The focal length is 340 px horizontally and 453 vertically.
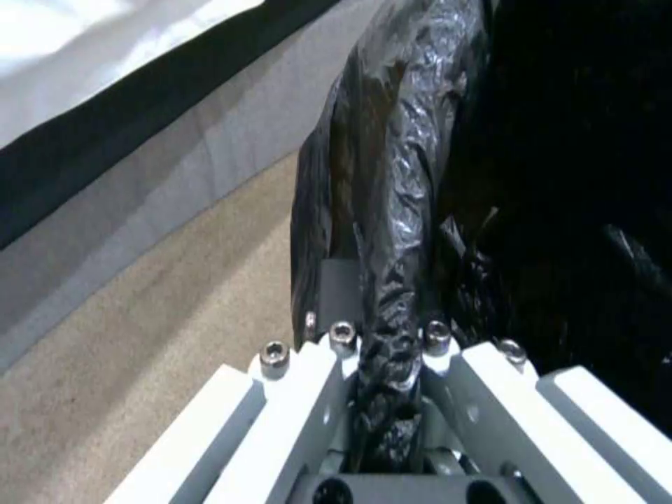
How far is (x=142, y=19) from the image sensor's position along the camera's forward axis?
0.273 meters

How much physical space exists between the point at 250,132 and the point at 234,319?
0.226 metres

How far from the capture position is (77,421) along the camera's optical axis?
0.414 m

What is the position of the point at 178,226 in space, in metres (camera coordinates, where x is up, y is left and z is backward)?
(0.029, 0.254, -0.545)

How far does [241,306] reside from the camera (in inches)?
19.58

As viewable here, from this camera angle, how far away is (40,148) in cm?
27.4

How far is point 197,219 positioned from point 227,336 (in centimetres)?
17.6

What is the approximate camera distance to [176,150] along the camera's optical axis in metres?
0.472

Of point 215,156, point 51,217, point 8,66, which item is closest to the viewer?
point 8,66

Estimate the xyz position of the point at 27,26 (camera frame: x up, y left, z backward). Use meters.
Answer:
(0.107, 0.196, -0.214)

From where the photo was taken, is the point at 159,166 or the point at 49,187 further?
the point at 159,166

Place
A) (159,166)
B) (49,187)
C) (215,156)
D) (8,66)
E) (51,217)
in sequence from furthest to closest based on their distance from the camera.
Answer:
(215,156)
(159,166)
(51,217)
(49,187)
(8,66)

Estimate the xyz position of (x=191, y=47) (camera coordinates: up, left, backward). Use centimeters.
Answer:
(15.5, 14.7, -34.4)

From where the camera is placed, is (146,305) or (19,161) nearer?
(19,161)

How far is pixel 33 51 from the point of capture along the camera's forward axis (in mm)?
221

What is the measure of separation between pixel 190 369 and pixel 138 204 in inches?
7.42

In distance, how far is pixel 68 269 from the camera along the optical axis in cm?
44.6

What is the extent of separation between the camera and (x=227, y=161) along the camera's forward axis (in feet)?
1.798

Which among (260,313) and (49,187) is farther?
(260,313)

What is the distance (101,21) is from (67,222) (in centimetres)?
25.5

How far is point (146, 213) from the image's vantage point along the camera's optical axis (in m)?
0.492

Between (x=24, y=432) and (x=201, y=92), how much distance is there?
37.5cm

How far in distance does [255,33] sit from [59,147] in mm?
235
